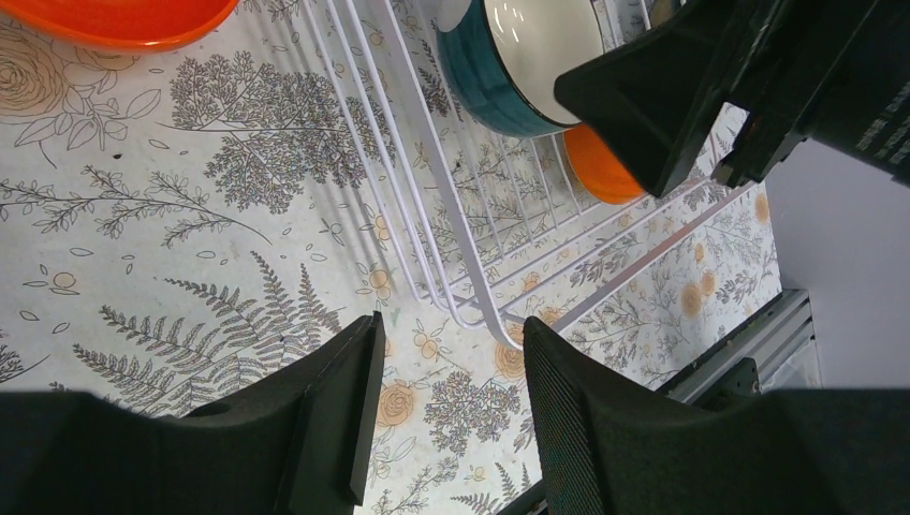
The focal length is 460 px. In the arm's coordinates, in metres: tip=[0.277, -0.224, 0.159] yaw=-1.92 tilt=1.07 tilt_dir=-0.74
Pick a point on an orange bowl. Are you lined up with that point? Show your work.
Orange bowl: at (125, 26)
Going straight down, the gripper lands at: (308, 309)
Offset right in the picture ≈ -0.094 m
Offset up in the picture ≈ 0.120 m
Picture right, in the arm's axes = (cos(yaw), sin(yaw)) = (cos(-1.92), sin(-1.92)) = (-0.342, -0.940)
Picture up, in the arm's axes = (-sin(yaw), cos(yaw)) = (0.940, -0.342)
Move = offset right · picture right + offset up · picture up = -0.094 · (-0.342, -0.940) + 0.120 · (0.940, -0.342) = (0.145, 0.047) m
Goal = tip + move = (0.277, -0.224) + (0.145, 0.047) = (0.422, -0.177) m
Distance to move = √(0.145² + 0.047²) = 0.152 m
Lined up (within 0.02 m)? 0.152 ≥ 0.02, so no
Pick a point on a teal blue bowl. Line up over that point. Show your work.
Teal blue bowl: at (551, 32)
Going straight down, the gripper lands at: (308, 309)
Offset right in the picture ≈ 0.109 m
Offset up in the picture ≈ 0.163 m
Picture right, in the arm's axes = (cos(yaw), sin(yaw)) = (cos(-1.92), sin(-1.92)) = (-0.342, -0.940)
Picture up, in the arm's axes = (-sin(yaw), cos(yaw)) = (0.940, -0.342)
Move = offset right · picture right + offset up · picture up = 0.109 · (-0.342, -0.940) + 0.163 · (0.940, -0.342) = (0.116, -0.158) m
Goal = tip + move = (0.277, -0.224) + (0.116, -0.158) = (0.393, -0.382) m
Distance to move = √(0.116² + (-0.158)²) = 0.196 m
Lined up before moving (within 0.02 m)? 0.196 ≥ 0.02, so no
